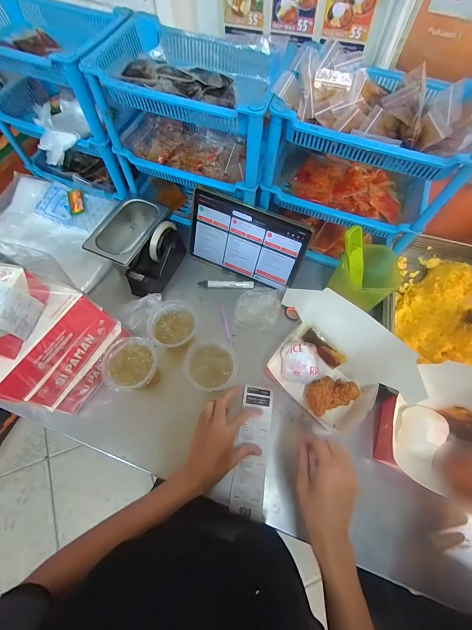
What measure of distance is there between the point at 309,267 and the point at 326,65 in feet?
1.30

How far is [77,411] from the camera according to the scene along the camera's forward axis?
20.68 inches

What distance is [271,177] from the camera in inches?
20.17

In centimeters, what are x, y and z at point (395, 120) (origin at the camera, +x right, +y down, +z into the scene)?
(25.2, -30.6, 44.6)

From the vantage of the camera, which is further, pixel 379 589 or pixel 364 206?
pixel 379 589

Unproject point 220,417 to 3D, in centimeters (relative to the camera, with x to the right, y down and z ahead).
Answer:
(-2.6, 17.2, 47.6)

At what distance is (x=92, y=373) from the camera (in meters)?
0.51

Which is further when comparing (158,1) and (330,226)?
(330,226)

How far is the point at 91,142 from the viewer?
1.866ft

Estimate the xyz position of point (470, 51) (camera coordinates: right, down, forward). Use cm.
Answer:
(38.1, -42.6, 45.8)

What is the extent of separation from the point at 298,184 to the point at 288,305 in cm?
25.3

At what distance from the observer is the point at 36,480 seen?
4.004ft

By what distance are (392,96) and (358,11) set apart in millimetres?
167

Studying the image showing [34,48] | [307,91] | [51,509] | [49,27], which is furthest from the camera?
[51,509]

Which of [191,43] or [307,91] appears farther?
[191,43]

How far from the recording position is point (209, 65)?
52.4 cm

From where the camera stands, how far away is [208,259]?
667 millimetres

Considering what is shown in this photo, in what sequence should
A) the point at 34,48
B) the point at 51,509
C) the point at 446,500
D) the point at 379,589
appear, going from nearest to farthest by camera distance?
the point at 446,500 < the point at 34,48 < the point at 379,589 < the point at 51,509

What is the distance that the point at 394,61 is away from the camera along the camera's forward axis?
505 millimetres

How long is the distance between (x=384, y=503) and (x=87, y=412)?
1.828ft

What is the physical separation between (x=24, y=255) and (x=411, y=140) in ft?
1.96

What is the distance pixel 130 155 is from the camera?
56.6 centimetres
